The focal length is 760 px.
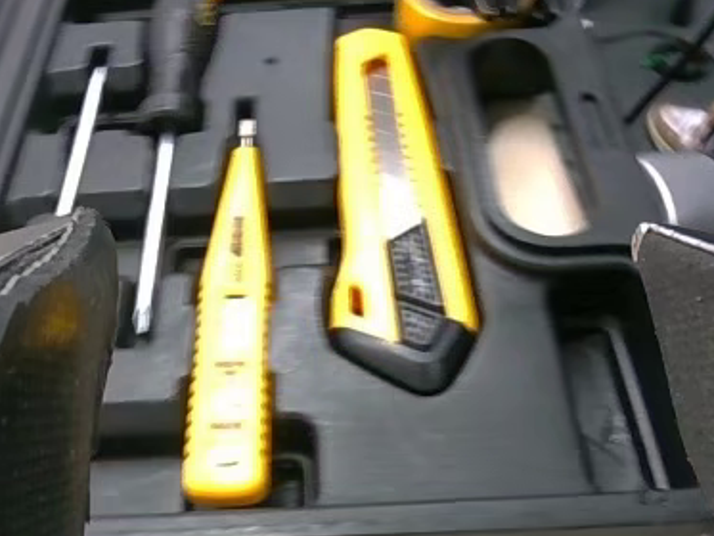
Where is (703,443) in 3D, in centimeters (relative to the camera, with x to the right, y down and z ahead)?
(4.0, 2.0, 8.7)

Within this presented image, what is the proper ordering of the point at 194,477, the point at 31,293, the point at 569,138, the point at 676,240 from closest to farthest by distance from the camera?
1. the point at 31,293
2. the point at 676,240
3. the point at 194,477
4. the point at 569,138

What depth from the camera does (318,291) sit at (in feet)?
0.628

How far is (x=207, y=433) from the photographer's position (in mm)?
166

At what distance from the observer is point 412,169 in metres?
0.212

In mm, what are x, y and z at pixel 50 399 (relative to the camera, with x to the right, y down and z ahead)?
(-29, 13, 71)

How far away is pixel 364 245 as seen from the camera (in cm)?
19.4

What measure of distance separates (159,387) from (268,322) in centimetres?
3.1

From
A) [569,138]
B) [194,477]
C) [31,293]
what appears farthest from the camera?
[569,138]

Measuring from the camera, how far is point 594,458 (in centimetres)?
17.6

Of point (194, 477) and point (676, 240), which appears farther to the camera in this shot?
point (194, 477)

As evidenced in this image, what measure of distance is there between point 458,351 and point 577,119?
3.20 inches

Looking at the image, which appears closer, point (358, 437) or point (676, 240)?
point (676, 240)

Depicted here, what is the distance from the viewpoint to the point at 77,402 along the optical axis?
0.258 ft

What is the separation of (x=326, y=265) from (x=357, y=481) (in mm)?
61

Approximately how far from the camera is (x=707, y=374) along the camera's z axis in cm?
8.6

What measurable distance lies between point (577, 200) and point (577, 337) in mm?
44

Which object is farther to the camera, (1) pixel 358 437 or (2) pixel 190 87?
(2) pixel 190 87

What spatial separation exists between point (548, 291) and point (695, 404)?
0.102m

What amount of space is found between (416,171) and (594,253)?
0.053 m

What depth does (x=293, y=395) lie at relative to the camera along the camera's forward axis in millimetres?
174

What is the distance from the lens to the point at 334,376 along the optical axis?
0.176m

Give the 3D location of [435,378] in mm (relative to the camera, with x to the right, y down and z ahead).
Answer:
(18, 26, 174)
